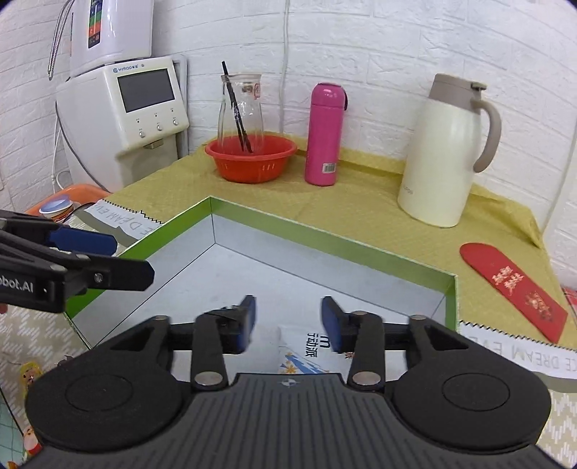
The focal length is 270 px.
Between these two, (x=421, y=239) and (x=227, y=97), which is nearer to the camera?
(x=421, y=239)

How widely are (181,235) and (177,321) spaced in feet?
0.31

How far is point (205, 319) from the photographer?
0.09 m

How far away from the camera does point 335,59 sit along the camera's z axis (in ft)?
1.52

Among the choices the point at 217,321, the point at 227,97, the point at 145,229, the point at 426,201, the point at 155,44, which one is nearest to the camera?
the point at 217,321

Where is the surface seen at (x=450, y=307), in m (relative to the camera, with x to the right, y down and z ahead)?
(0.136, 0.062, 0.193)

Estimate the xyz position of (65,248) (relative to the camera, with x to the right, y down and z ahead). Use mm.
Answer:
(-181, 12, 160)

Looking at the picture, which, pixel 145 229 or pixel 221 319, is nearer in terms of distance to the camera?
pixel 221 319

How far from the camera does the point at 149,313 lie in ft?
0.78

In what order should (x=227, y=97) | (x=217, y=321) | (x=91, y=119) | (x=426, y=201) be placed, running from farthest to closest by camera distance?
(x=91, y=119)
(x=227, y=97)
(x=426, y=201)
(x=217, y=321)

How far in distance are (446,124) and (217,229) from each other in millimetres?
379

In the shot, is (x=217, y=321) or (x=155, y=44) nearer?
(x=217, y=321)

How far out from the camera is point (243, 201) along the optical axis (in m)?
0.45

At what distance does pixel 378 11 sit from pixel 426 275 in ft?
1.64

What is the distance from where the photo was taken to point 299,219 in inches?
16.15

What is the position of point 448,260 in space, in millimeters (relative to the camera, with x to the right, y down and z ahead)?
(233, 39, 345)

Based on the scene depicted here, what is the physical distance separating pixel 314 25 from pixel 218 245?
48.4cm

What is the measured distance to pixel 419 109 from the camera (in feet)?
1.47

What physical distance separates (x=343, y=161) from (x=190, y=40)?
1.731ft

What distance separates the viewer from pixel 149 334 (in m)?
0.08

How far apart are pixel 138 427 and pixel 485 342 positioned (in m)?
0.32

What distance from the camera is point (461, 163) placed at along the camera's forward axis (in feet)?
1.18

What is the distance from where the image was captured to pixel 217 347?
72 millimetres
